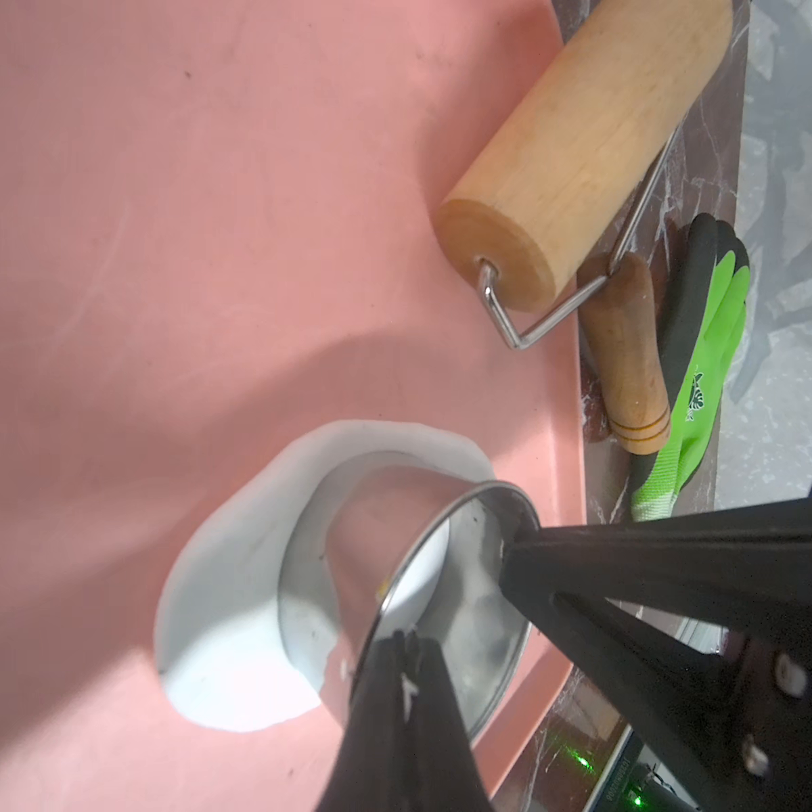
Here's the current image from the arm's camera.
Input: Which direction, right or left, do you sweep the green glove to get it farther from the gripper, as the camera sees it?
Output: right
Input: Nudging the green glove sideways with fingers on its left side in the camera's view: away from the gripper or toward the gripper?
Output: away from the gripper
